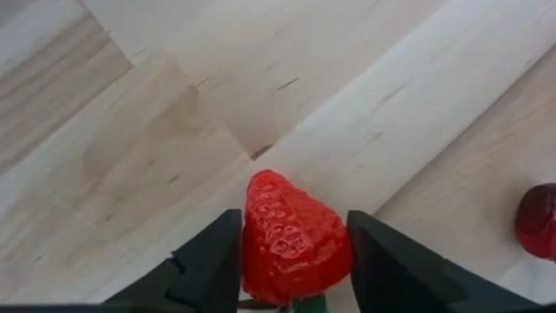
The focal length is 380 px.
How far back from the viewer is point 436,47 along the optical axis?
0.124 metres

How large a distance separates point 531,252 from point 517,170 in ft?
0.090

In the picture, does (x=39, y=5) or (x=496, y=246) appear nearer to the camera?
(x=39, y=5)

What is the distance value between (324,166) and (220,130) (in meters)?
0.034

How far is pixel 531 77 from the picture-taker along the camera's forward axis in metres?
0.131

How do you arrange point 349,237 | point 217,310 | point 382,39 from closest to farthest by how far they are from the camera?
point 217,310, point 349,237, point 382,39

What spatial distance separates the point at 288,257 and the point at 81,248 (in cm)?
6.4

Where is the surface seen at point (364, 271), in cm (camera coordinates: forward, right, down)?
(8.9, 2.0, 2.7)

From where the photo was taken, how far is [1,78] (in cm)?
10.2

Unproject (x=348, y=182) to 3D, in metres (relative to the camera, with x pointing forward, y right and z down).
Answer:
(0.124, 0.022, 0.009)

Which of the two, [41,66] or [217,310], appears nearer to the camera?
[217,310]

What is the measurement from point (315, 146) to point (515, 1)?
0.081 meters

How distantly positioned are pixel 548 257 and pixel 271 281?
0.305 ft

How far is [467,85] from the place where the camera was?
0.418 feet

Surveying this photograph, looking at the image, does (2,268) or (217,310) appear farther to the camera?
(2,268)

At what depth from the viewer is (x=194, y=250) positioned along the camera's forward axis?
0.077 m

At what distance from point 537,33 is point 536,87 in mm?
18

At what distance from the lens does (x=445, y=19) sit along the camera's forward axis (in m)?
0.124

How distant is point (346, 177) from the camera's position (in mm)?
123

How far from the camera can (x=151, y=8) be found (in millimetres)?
107

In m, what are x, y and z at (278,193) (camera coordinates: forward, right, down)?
(0.104, 0.000, 0.010)

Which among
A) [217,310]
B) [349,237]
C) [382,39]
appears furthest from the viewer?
[382,39]

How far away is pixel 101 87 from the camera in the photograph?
107 millimetres
